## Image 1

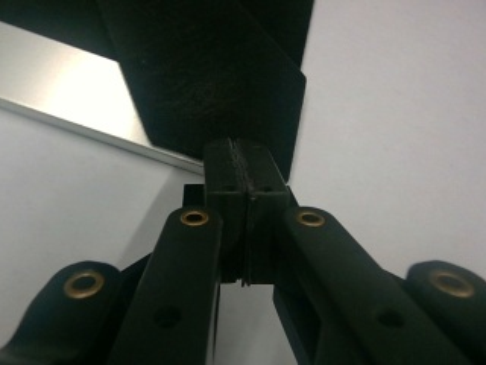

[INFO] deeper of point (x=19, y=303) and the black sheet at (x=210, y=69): black sheet at (x=210, y=69)
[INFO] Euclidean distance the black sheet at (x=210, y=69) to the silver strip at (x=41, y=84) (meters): 0.06
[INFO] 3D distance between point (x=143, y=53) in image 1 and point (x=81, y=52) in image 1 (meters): 0.02
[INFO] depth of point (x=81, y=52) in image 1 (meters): 0.12
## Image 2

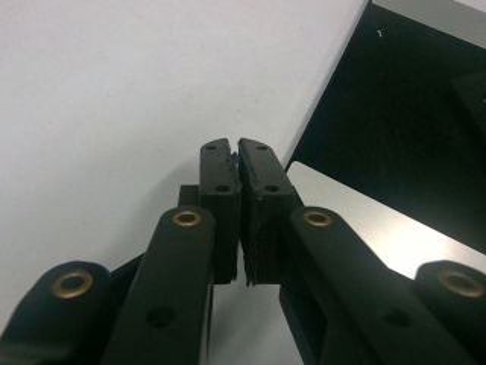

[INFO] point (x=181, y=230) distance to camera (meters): 0.07
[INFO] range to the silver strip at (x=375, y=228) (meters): 0.12
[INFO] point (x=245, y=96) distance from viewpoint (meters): 0.13
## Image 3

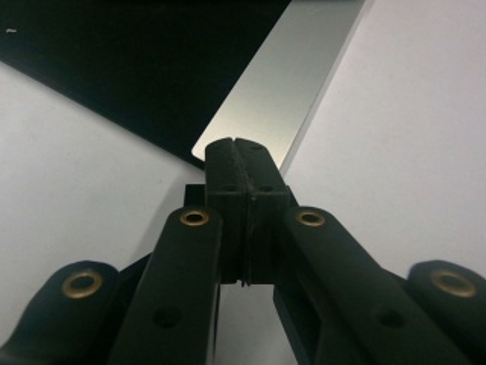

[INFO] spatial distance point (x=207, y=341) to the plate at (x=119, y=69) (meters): 0.11
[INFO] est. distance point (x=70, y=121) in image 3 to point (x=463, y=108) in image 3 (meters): 0.16
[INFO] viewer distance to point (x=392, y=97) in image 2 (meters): 0.15
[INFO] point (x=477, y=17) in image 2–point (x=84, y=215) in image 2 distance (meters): 0.22
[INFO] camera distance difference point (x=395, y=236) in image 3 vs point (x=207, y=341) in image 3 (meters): 0.07
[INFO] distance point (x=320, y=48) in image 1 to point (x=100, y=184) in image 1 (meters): 0.12
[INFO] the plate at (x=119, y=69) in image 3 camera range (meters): 0.12
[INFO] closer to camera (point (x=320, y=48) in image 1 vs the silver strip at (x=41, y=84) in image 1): silver strip at (x=41, y=84) in image 1
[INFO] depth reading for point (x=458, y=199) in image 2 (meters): 0.13
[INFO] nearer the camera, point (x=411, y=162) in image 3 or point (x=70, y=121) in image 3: point (x=70, y=121) in image 3
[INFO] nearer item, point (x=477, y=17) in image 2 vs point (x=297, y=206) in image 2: point (x=297, y=206) in image 2
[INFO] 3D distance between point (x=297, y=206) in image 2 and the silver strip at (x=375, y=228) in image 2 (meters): 0.05
